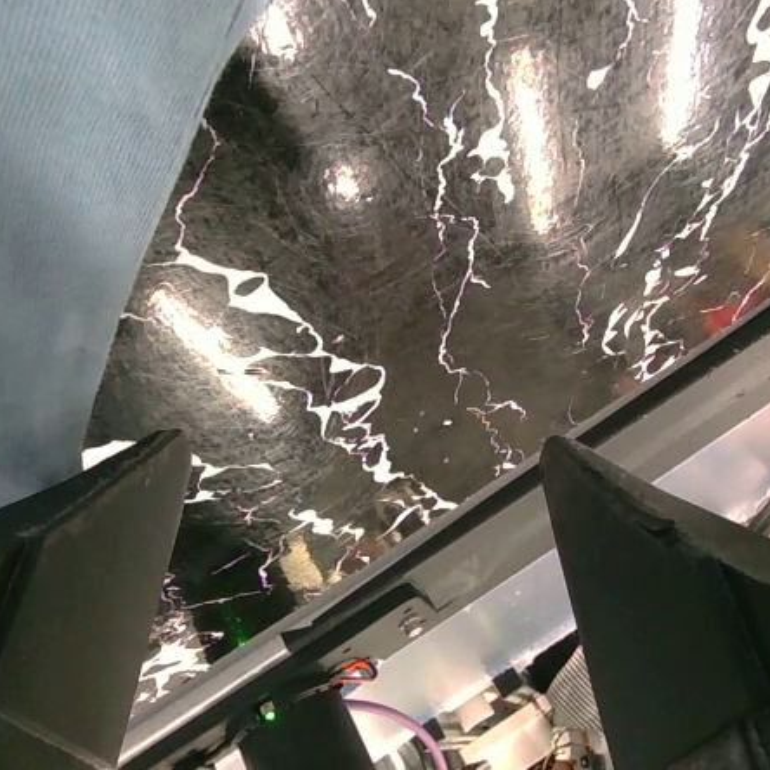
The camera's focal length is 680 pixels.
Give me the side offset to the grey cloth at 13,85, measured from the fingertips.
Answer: For the grey cloth at 13,85: 3.9 cm left.
